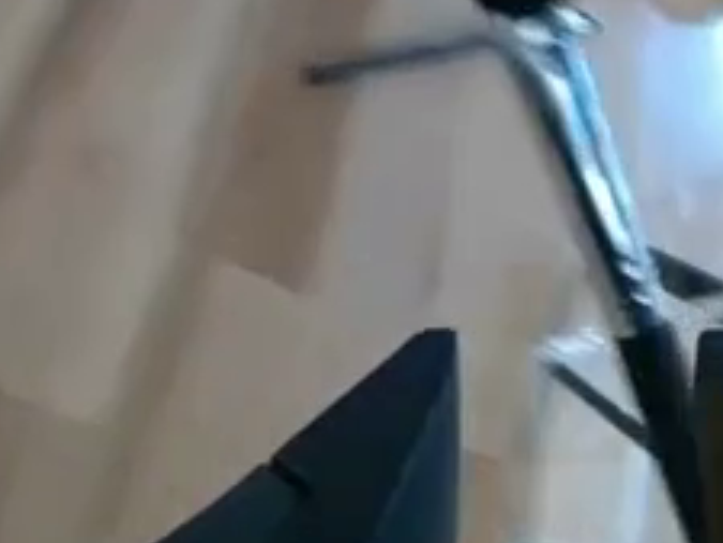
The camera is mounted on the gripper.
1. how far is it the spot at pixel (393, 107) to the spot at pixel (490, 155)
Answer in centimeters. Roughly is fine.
4 cm
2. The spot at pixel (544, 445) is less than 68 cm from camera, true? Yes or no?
Yes
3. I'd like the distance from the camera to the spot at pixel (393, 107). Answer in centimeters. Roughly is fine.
32 cm
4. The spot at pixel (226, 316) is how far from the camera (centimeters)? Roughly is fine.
26 cm
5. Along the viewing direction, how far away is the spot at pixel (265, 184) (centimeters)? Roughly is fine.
28 cm
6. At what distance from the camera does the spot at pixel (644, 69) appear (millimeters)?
420 mm
